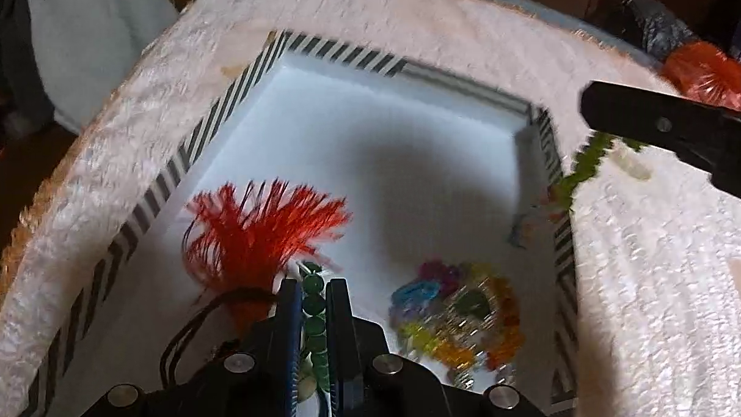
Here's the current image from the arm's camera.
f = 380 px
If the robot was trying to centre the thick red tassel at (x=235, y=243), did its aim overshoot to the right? Yes
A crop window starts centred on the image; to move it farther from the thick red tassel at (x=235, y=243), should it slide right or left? Right
